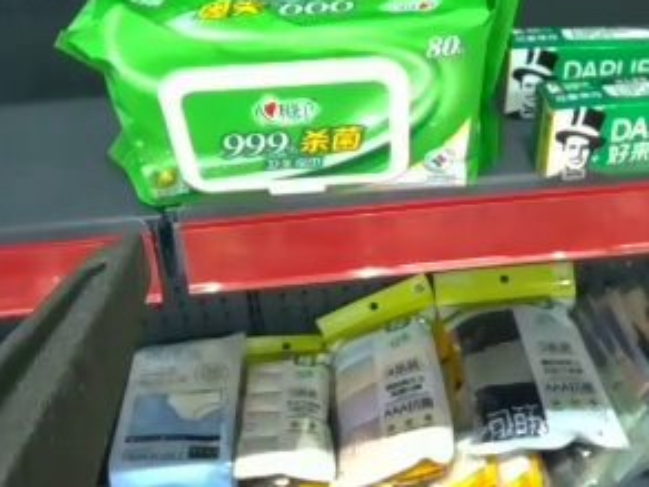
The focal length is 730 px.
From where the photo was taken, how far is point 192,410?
0.785m

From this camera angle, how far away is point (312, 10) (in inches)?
14.08

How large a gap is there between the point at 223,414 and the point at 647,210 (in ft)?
1.633

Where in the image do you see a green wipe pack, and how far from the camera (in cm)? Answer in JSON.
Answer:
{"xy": [294, 74], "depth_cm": 35.3}

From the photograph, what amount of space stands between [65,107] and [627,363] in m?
0.758

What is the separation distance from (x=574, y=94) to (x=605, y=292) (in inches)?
24.46

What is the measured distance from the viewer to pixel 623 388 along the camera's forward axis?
2.999 ft

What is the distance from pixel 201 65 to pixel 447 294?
579 mm

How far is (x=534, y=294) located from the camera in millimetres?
875

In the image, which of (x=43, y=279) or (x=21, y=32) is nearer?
(x=43, y=279)

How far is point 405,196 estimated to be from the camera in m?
0.413

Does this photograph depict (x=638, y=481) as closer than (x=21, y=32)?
No

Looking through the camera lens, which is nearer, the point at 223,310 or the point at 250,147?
the point at 250,147

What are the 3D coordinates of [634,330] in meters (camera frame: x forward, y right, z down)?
(0.957, 0.419, 0.118)

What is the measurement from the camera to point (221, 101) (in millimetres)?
361

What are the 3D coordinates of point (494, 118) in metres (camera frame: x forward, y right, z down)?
(0.416, 0.097, -0.070)

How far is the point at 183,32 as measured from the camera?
0.354 meters

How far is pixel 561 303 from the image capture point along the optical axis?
34.73 inches
